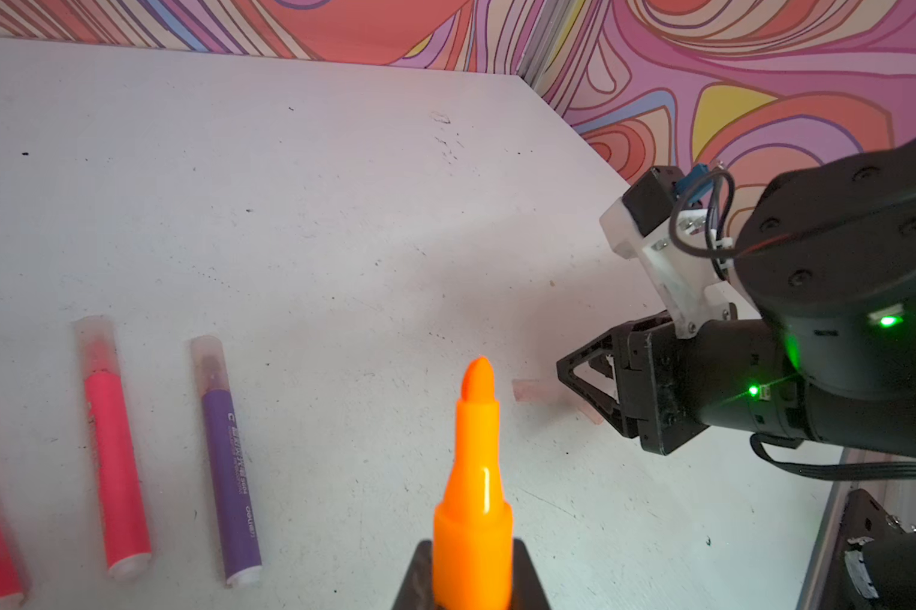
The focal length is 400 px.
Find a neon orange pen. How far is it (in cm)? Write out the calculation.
Location: (475, 483)
Edges: (433, 530), (512, 531)
Span in the image = √((512 − 433)² + (531 − 530)²) = 79 px
Real span ≈ 1.4 cm
Distance from the camera = focal length × real span / span in the image = 400 × 1.4 / 79 = 7.1 cm
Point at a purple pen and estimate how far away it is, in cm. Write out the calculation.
Location: (228, 458)
Edges: (207, 336), (245, 583)
Span in the image = √((245 − 207)² + (583 − 336)²) = 250 px
Real span ≈ 13.7 cm
Distance from the camera = focal length × real span / span in the image = 400 × 13.7 / 250 = 21.9 cm
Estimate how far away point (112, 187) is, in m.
0.291
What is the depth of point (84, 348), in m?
0.224
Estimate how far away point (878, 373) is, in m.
0.139
